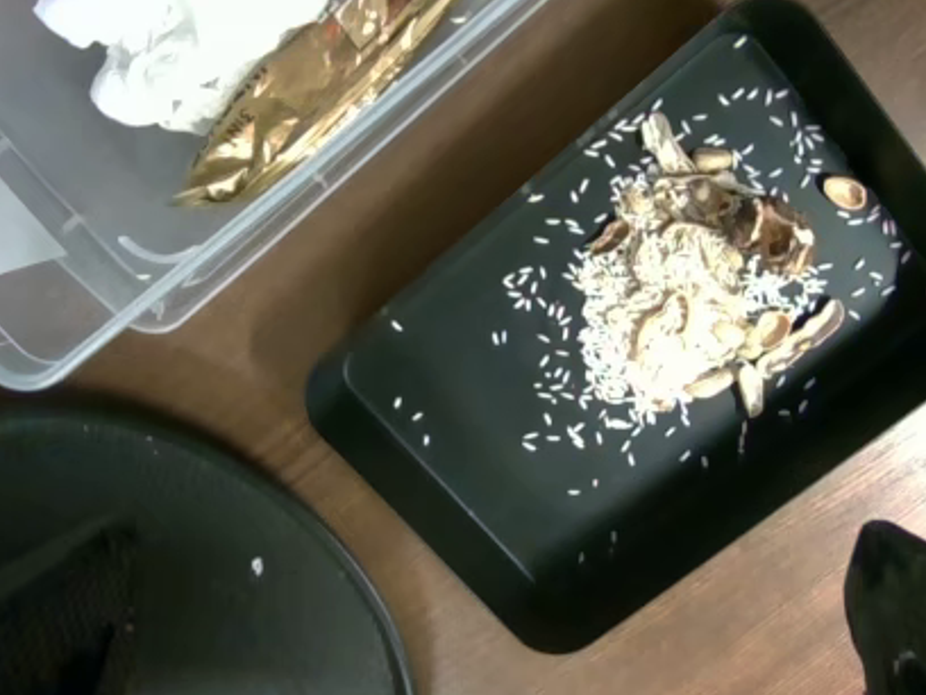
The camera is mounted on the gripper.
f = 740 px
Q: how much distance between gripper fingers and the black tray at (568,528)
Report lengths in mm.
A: 304
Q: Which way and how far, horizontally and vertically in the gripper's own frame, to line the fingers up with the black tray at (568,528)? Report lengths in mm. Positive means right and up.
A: [38, -202]
